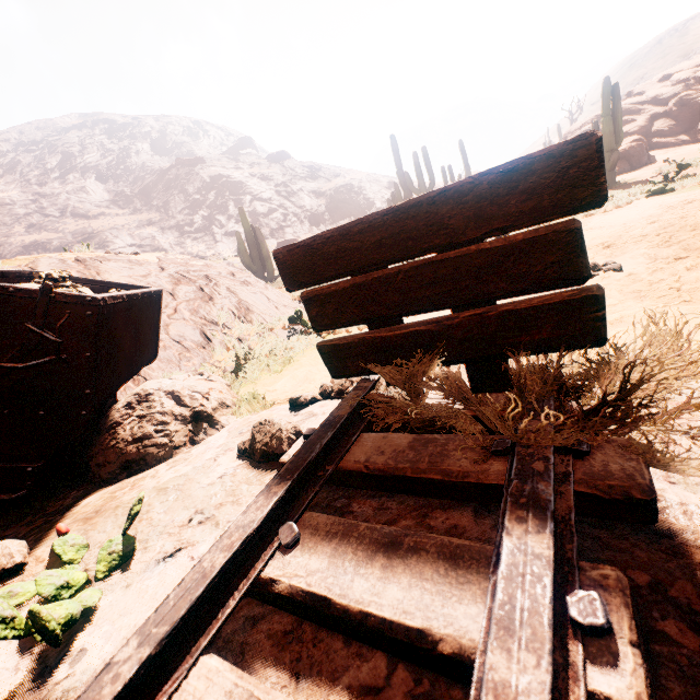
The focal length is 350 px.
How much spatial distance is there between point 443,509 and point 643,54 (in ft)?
334

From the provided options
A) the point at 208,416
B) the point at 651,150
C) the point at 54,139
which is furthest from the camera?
the point at 54,139

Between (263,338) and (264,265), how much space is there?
49.2 ft

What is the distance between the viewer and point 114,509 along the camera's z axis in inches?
65.8

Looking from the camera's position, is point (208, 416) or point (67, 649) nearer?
point (67, 649)

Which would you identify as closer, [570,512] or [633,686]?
[633,686]

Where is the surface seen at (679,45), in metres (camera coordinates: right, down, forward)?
(55.97, -51.70, 59.41)

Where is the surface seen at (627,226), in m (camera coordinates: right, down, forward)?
(4.76, -2.11, 6.01)

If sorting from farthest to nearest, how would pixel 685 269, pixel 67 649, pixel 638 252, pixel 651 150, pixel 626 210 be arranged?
pixel 651 150
pixel 626 210
pixel 638 252
pixel 685 269
pixel 67 649

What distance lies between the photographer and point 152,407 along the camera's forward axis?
2.24 m

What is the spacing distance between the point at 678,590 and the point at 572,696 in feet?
1.45

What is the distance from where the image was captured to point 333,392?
246cm

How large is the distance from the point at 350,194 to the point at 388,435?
52.7 m

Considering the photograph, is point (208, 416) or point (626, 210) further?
point (626, 210)

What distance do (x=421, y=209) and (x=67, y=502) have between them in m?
2.42

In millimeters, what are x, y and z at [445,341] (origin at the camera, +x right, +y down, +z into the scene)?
(364, -31, 1330)

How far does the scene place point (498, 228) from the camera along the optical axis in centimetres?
109

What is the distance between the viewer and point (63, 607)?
1.02 meters

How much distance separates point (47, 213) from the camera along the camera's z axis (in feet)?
172

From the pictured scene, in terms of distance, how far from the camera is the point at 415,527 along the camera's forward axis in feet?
3.65

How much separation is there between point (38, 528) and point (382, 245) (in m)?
2.13

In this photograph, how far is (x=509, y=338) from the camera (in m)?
1.21

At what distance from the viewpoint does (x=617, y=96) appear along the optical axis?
11.9m
